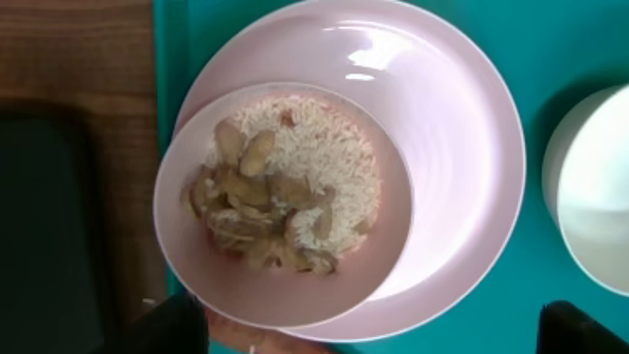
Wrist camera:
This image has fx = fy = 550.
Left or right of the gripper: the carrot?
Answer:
left
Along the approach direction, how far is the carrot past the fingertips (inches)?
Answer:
5.5
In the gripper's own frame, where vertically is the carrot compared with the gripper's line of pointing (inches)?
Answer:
down 6.5
